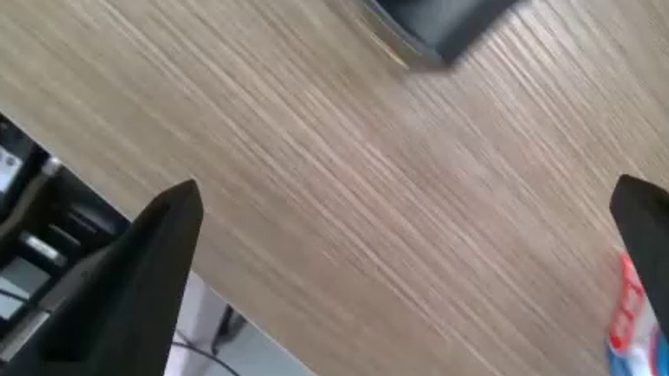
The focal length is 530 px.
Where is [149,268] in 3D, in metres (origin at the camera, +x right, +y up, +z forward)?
(-0.033, -0.014, 0.095)

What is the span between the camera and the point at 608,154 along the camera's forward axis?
0.240 meters

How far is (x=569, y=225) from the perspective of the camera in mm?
248

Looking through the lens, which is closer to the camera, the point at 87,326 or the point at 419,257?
the point at 87,326

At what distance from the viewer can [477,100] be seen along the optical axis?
0.237m

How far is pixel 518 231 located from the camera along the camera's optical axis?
0.249 m

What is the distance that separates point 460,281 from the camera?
25.4cm

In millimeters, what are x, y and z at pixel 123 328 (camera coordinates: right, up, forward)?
(-33, -22, 81)

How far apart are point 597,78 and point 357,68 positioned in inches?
4.29

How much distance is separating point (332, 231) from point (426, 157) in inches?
2.21

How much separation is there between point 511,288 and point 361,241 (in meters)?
0.079

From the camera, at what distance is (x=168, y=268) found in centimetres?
10.5

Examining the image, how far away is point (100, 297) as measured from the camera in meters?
0.086

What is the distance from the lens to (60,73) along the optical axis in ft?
0.778

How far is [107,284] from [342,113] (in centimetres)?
16.4

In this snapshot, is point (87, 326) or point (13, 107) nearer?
point (87, 326)

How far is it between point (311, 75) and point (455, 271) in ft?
0.379

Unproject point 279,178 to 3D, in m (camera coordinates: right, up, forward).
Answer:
(-0.025, 0.004, 0.245)

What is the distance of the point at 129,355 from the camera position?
84 mm

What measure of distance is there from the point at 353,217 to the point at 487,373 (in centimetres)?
11.0
